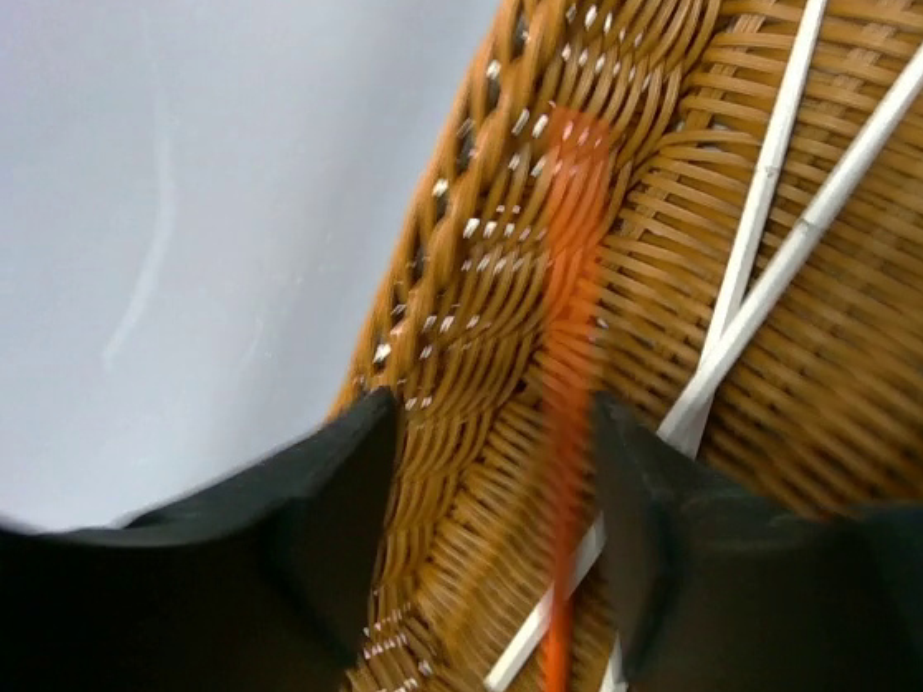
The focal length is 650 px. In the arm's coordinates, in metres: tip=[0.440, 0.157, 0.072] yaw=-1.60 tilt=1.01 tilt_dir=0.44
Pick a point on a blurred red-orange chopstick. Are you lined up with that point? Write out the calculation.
Blurred red-orange chopstick: pixel (571, 341)
Spot straight below the gripper: (599, 384)
Offset right in the image ≈ -0.010 m
Offset up in the image ≈ 0.012 m
Image right, in the arm's axes = (cos(yaw), sin(yaw)) = (cos(-1.60), sin(-1.60)) = (-0.029, -1.000)
Image up, in the arm's axes = (-sin(yaw), cos(yaw)) = (1.000, -0.029)
Move = offset right × image right + offset up × image up = -0.010 × (-0.029, -1.000) + 0.012 × (1.000, -0.029) = (0.012, 0.010) m
Goal = tip + move = (0.440, 0.157) + (0.012, 0.010) = (0.452, 0.167) m
Length of the move = √(0.012² + 0.010²) = 0.016 m
Lined up (within 0.02 m)? 0.016 < 0.02, so yes
